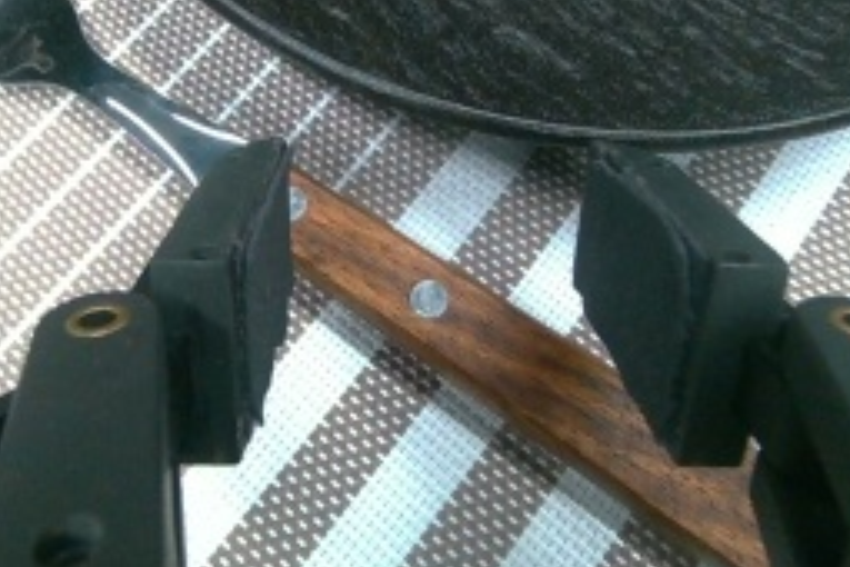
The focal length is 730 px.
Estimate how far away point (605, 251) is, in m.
0.089
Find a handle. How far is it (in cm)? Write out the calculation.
Position in the image: (555, 388)
Opposite edges: (503, 414), (556, 337)
Size in the image = sqrt((556 - 503)^2 + (414 - 337)^2) = 93 px
Actual size ≈ 1.4 cm
Depth = focal length * actual size / size in the image = 730 * 1.4 / 93 = 11.0 cm
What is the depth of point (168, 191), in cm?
13.1
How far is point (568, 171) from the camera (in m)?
0.131
